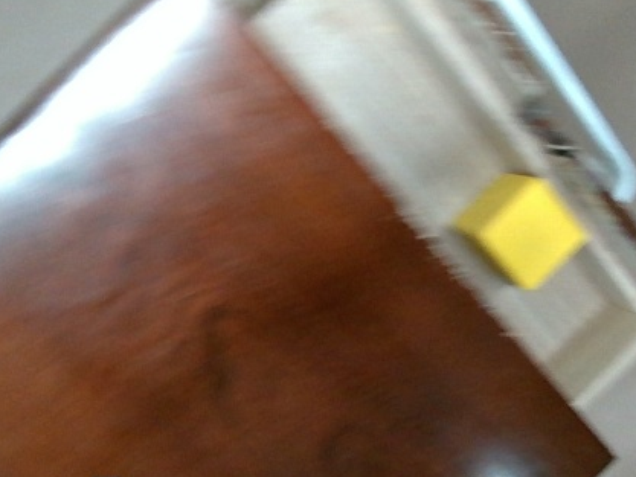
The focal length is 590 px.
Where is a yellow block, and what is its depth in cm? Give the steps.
Position in the image: (520, 224)
Endpoints: (487, 190), (562, 264)
Size in pixels = √((562 - 487)² + (264 - 190)²) = 105 px
Actual size ≈ 6.5 cm
Distance = focal length · actual size / size in pixels = 590 · 6.5 / 105 = 36.5 cm
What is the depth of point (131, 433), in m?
0.28
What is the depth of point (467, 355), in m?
0.31
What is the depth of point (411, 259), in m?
0.29
